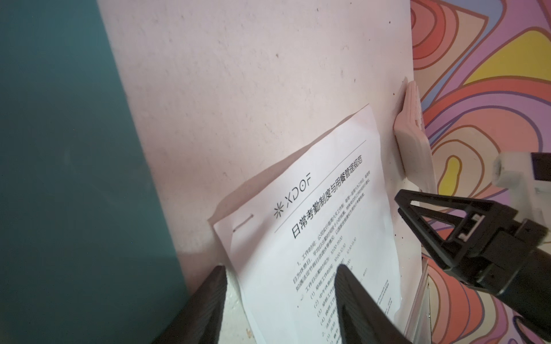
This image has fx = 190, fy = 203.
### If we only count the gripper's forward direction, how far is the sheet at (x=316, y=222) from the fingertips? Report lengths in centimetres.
It's 5.7 cm.

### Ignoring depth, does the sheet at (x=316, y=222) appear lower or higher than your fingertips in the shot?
In the shot, the sheet at (x=316, y=222) appears higher than the fingertips.

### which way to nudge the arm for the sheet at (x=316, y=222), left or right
Pretty sure it's right.

